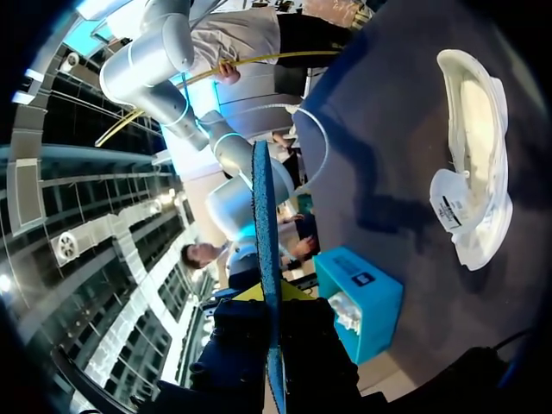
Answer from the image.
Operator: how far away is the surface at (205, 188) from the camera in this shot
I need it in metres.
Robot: Roughly 2.186 m.
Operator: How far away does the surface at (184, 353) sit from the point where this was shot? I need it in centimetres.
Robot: Roughly 363.6 cm.
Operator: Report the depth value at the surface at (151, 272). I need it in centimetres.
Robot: Roughly 382.1 cm.
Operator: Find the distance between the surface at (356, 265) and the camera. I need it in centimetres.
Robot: Roughly 53.7 cm.
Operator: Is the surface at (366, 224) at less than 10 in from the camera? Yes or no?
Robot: No.
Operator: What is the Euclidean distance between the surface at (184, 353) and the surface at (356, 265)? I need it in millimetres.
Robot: Roughly 5834 mm.
